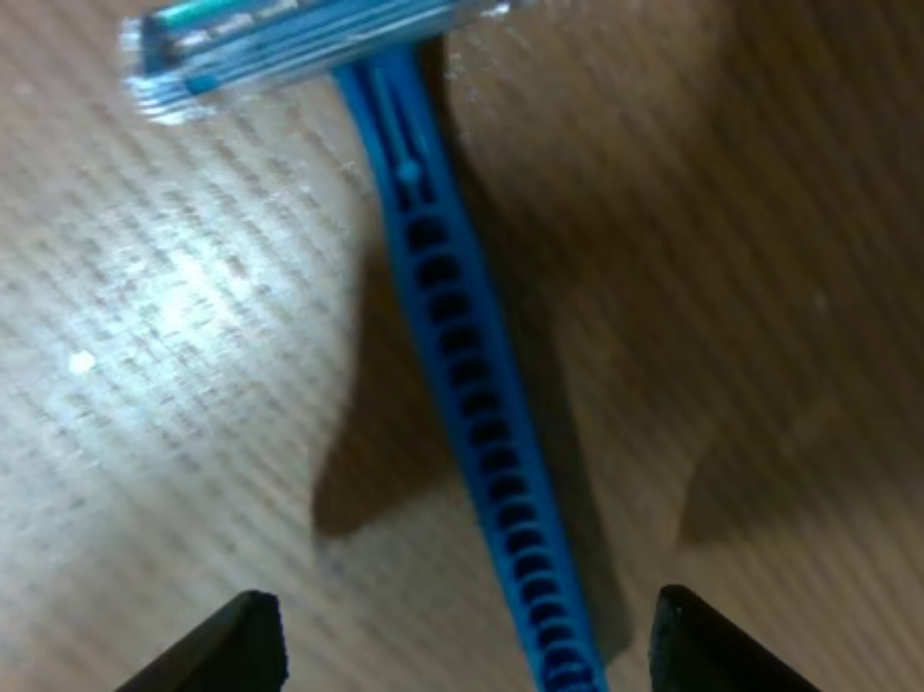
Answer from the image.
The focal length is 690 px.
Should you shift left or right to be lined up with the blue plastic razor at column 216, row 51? left
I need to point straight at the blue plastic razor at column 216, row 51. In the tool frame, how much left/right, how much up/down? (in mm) 24 mm left, 72 mm up
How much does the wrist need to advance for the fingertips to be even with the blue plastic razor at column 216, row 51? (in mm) 12 mm
